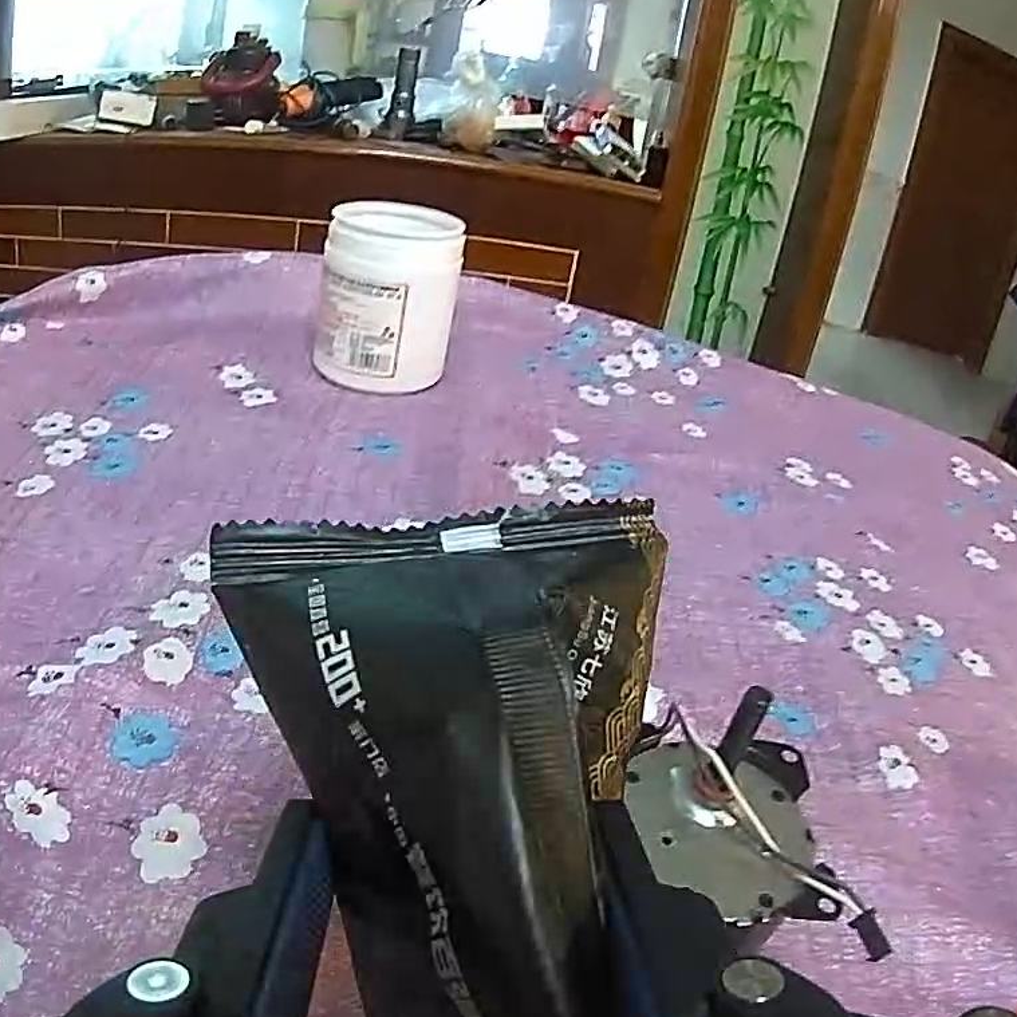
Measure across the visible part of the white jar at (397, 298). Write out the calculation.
Physical span ≈ 8.1 cm
Edges: (322, 290), (454, 305)
Span in the image = √((454 − 322)² + (305 − 290)²) = 133 px
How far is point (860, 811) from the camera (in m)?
0.27
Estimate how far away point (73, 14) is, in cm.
110.1
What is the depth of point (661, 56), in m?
1.04
